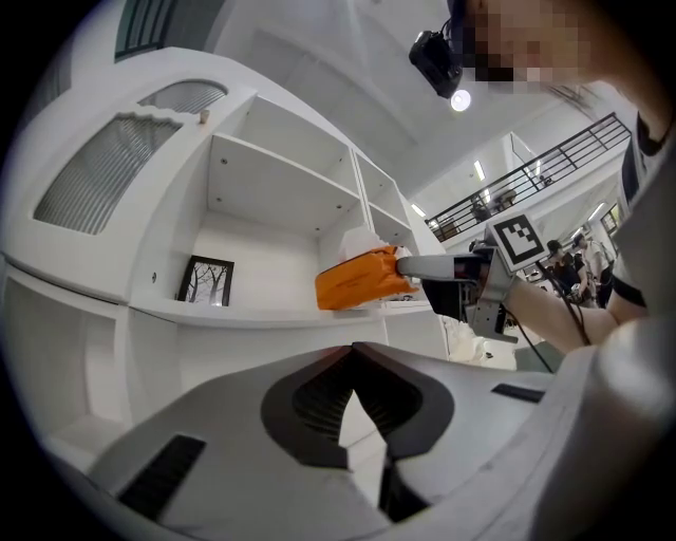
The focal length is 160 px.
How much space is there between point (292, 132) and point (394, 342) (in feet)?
2.879

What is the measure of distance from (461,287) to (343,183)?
0.462 metres

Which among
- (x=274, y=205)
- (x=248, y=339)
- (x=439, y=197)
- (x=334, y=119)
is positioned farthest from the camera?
(x=439, y=197)

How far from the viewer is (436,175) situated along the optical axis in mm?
3082

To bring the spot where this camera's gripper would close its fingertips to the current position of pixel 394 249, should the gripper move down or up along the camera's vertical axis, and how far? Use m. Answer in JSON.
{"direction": "up", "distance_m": 0.079}

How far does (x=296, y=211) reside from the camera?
1.416 ft

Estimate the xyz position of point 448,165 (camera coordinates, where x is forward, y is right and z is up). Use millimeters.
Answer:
(2933, 2506, 2397)

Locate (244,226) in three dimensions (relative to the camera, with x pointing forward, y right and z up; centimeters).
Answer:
(41.4, -28.1, 11.9)

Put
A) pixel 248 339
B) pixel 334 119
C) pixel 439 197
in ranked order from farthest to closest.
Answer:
pixel 439 197 → pixel 334 119 → pixel 248 339

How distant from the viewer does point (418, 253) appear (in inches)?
21.76

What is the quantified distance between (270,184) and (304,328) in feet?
1.272

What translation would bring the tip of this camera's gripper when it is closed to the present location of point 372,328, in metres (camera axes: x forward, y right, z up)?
(0.482, 0.113, -0.183)

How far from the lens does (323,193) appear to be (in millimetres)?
388

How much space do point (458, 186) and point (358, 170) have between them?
169.39 inches

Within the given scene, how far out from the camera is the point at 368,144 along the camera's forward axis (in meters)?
2.618

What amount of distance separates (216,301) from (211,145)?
320 mm

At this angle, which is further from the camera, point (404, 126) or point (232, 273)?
point (404, 126)

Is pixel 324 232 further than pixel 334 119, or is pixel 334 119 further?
pixel 334 119

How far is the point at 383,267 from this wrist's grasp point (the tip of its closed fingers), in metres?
0.118

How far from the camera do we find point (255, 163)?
0.274m

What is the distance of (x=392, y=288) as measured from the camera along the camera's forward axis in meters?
0.198

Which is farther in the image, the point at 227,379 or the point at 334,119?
the point at 334,119

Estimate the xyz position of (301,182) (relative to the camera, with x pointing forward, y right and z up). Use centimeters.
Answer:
(34.5, -9.4, 20.2)

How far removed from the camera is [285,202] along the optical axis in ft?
1.288

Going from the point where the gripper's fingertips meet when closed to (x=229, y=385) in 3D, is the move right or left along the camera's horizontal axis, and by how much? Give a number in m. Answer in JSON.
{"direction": "left", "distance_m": 0.056}

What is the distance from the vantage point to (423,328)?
0.518 meters

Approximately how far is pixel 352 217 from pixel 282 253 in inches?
9.20
